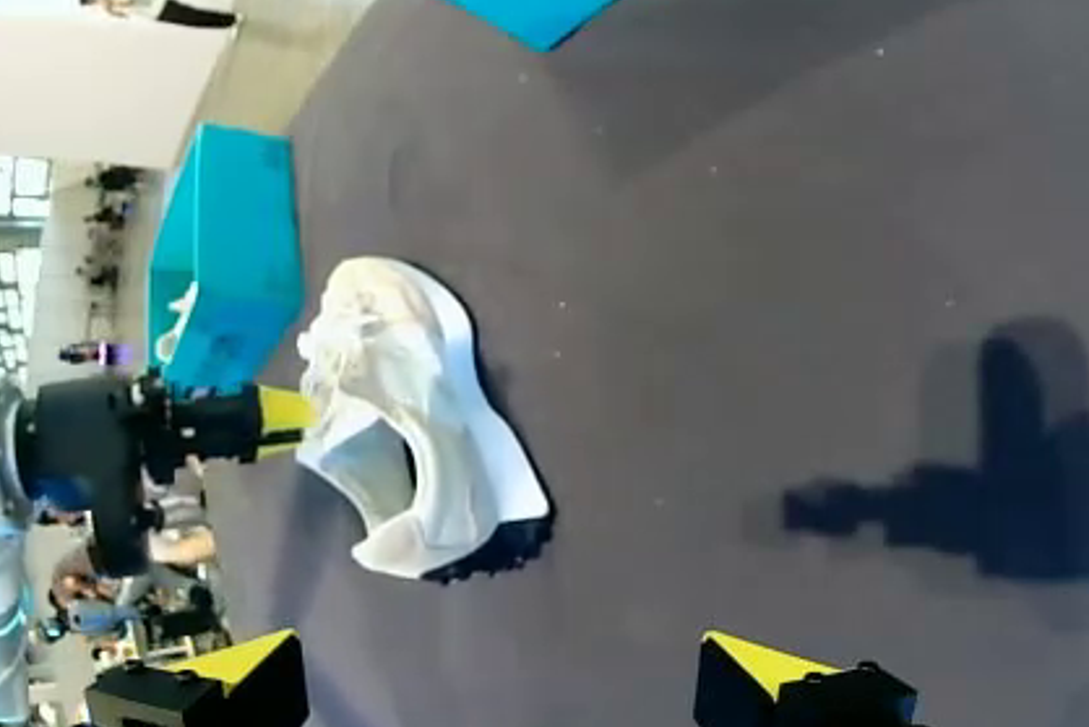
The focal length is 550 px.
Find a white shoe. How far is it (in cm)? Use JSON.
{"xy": [394, 386], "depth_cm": 35.4}
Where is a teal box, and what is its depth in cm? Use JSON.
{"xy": [225, 238], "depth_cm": 55.8}
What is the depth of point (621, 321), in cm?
31.8
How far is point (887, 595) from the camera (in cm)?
21.3
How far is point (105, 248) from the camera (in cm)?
605.9
